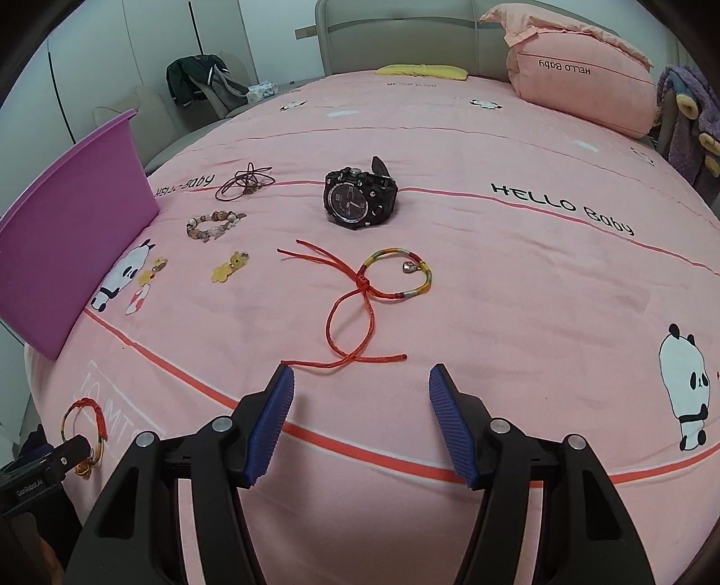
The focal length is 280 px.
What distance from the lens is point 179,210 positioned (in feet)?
1.04

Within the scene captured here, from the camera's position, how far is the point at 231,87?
3.310ft

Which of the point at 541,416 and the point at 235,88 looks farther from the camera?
the point at 235,88

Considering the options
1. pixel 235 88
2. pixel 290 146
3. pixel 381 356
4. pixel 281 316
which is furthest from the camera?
pixel 235 88

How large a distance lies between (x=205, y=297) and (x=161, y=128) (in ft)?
4.66

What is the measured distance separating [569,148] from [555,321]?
472mm

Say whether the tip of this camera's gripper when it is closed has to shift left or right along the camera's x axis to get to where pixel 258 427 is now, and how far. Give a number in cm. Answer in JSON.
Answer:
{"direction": "left", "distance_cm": 3.4}

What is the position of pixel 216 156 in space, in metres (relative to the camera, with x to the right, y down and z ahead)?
(-0.304, -0.316, 0.457)

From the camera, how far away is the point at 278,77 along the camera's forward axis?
1480mm

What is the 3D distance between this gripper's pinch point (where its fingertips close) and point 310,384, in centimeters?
3.0

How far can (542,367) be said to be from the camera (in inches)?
5.04

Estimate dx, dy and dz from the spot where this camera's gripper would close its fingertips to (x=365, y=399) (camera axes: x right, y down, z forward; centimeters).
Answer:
(0.1, 0.9, 0.2)

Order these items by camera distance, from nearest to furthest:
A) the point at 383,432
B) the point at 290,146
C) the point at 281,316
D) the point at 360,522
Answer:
the point at 360,522, the point at 383,432, the point at 281,316, the point at 290,146

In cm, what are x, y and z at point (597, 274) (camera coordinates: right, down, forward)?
(19.5, -2.7, 16.6)

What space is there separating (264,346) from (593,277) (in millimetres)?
250

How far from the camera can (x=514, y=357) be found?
0.14 meters

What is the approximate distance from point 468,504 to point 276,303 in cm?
16.2

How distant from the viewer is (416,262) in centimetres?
18.9

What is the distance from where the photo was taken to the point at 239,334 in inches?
6.58

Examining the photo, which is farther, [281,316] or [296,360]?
[281,316]

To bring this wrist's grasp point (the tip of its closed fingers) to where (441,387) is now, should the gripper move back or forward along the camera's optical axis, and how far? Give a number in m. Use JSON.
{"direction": "back", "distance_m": 0.023}

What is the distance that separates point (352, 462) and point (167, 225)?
1.205ft

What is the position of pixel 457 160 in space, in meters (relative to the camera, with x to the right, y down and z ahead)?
(0.122, -0.186, 0.301)

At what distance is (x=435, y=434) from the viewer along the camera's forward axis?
0.377 feet

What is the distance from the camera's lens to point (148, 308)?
0.20m

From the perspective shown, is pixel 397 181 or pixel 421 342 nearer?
pixel 421 342

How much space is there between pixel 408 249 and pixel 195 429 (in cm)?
18.7
